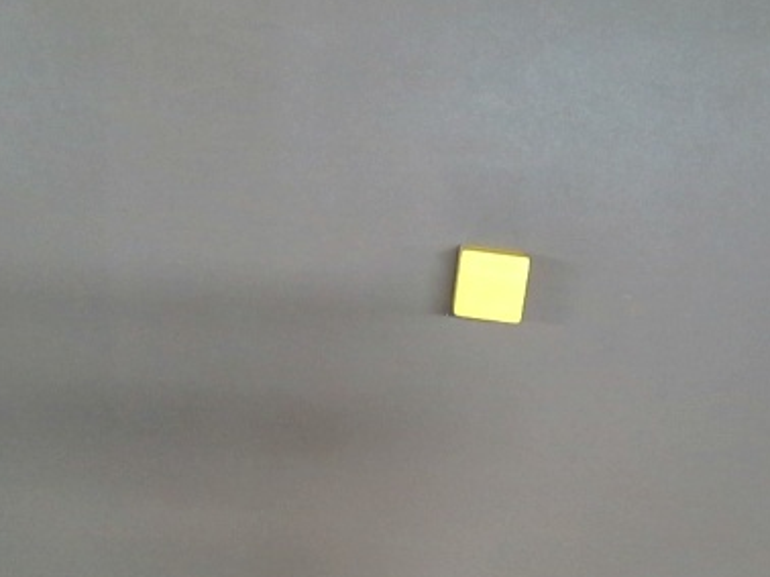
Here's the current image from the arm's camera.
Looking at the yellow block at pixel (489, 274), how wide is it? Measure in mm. Best guess: 50 millimetres.
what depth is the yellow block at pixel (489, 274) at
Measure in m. 0.570 metres or so.
